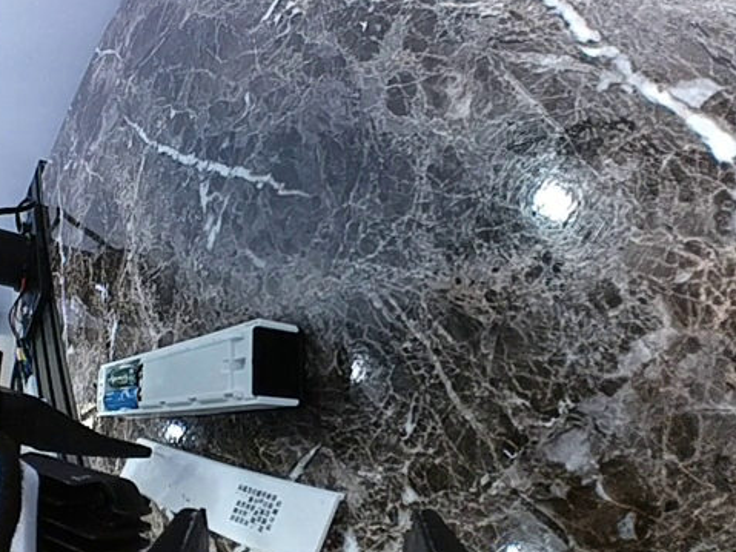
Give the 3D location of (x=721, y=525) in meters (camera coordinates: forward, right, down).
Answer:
(0.091, 0.080, 0.055)

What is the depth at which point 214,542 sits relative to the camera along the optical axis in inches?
7.95

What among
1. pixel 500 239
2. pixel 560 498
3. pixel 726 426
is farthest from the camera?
pixel 500 239

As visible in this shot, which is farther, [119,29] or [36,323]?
[119,29]

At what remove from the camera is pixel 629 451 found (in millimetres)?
111

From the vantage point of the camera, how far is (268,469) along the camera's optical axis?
0.623 ft

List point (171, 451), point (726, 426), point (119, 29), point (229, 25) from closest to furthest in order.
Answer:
point (726, 426)
point (171, 451)
point (229, 25)
point (119, 29)

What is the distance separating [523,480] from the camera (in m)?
0.127

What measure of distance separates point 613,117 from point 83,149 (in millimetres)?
499

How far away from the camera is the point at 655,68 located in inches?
4.82

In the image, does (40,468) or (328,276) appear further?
(328,276)

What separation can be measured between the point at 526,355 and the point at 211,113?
23.1cm

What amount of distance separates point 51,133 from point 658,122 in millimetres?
724

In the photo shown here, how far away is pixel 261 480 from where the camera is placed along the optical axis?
0.612ft

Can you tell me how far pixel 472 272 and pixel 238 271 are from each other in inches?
4.65

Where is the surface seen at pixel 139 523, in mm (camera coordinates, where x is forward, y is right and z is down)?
(125, -62, 69)

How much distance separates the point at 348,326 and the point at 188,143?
0.181m

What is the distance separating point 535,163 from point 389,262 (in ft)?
0.188

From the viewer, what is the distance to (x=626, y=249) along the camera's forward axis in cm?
12.2

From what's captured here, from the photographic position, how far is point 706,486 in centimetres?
9.6

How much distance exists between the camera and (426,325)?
15.8 cm

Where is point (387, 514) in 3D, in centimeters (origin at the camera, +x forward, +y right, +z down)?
(15.1, 0.7, 7.3)

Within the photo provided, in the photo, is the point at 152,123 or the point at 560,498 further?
the point at 152,123
